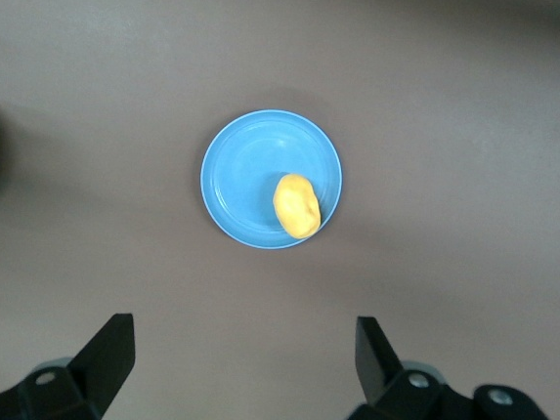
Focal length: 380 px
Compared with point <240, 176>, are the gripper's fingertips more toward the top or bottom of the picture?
Bottom
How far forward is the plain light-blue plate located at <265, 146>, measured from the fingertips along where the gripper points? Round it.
39 cm
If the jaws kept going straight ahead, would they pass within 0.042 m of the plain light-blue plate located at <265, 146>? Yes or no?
No
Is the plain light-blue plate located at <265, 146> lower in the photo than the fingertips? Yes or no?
No
